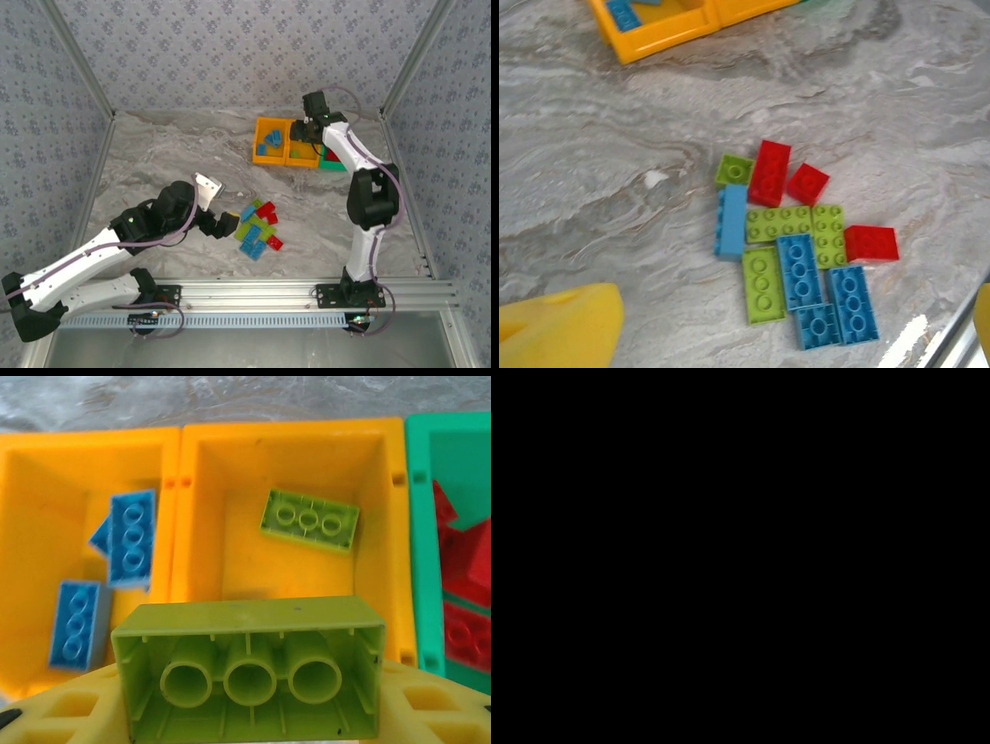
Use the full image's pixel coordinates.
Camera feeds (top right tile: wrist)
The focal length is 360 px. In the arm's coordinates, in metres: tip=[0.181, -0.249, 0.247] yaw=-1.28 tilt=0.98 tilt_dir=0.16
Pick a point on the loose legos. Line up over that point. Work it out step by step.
Loose legos: pixel (798, 251)
Spot straight below the gripper: (742, 349)
Error right in the image ≈ 0.043 m
Error up in the image ≈ 0.080 m
Image right, in the arm's axes = (cos(yaw), sin(yaw)) = (cos(-1.28), sin(-1.28)) = (0.287, -0.958)
Image up, in the arm's axes = (-sin(yaw), cos(yaw)) = (0.958, 0.287)
Move = error right × image right + error up × image up = 0.043 × (0.287, -0.958) + 0.080 × (0.958, 0.287) = (0.089, -0.018) m
Goal = tip + move = (0.181, -0.249) + (0.089, -0.018) = (0.270, -0.267) m
Length of the move = √(0.089² + (-0.018)²) = 0.091 m
Lined up already (within 0.02 m)? 0.091 ≥ 0.02, so no
